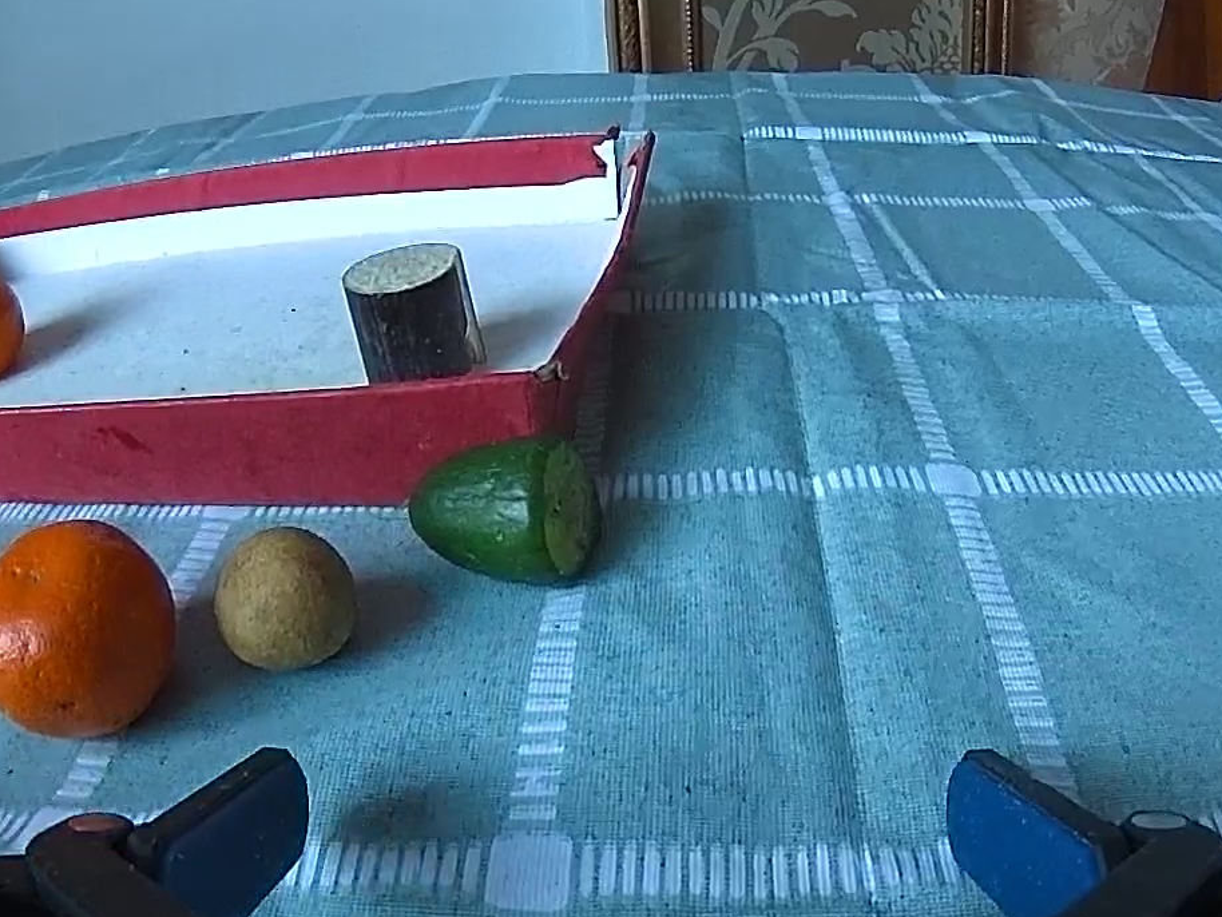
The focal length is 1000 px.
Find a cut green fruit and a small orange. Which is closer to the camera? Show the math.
Cut green fruit: pixel (510, 512), depth ~ 19.8 cm
Small orange: pixel (72, 615), depth ~ 16.3 cm
Comparison: 16.3 < 19.8
Closer: small orange
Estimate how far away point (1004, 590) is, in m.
0.201
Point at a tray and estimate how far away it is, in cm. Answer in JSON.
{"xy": [190, 354], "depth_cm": 31.2}
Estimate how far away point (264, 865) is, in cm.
11.1
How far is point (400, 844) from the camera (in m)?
0.157
